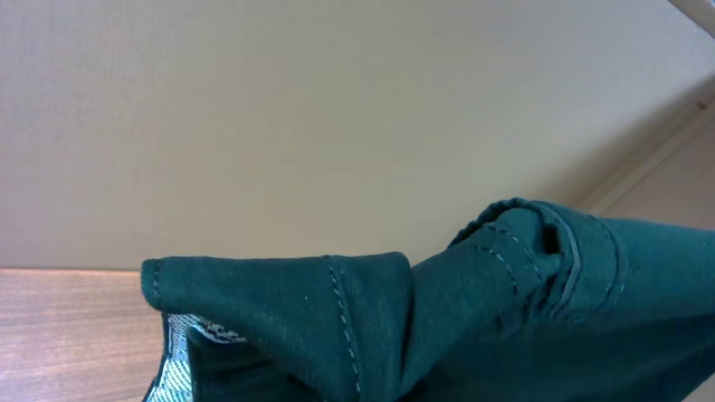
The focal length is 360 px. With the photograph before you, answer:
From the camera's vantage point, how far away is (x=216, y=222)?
652 mm

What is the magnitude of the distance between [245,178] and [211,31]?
23.4cm

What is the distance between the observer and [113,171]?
0.530 meters

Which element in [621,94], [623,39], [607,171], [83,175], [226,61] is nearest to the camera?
[226,61]

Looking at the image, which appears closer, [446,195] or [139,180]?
[139,180]

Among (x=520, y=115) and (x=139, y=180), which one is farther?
(x=520, y=115)

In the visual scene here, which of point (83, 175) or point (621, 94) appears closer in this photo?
point (83, 175)

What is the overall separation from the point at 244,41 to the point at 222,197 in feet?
0.867

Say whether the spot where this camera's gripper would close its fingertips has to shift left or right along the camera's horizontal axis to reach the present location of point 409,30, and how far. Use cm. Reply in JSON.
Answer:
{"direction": "right", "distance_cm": 7.4}

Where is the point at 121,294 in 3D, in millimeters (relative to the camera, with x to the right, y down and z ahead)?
(-413, 161, 625)

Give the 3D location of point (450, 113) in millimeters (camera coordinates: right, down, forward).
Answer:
(162, -156, 638)

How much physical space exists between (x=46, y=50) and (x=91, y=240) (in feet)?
1.035

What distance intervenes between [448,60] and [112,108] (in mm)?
484

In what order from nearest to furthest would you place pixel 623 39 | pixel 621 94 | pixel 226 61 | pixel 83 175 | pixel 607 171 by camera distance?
1. pixel 226 61
2. pixel 83 175
3. pixel 623 39
4. pixel 621 94
5. pixel 607 171

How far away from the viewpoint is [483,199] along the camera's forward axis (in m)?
0.836

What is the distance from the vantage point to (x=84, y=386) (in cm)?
49.8

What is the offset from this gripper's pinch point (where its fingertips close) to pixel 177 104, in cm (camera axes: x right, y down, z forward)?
(-24.7, -16.7, 39.7)

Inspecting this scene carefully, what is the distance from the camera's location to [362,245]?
0.818 m

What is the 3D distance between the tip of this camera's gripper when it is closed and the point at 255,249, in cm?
66.8

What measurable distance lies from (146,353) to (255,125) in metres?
0.394

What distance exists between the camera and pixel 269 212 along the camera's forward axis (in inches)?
26.49

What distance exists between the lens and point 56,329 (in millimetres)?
542

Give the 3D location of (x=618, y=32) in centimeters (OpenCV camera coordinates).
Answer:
(45.0, -29.3, 62.1)

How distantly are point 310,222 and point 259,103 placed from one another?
0.274 metres

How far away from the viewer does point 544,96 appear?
0.676 metres

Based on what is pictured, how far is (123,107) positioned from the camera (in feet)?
1.559

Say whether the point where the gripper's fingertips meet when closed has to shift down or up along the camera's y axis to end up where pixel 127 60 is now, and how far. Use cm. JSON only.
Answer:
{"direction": "up", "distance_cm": 20.7}
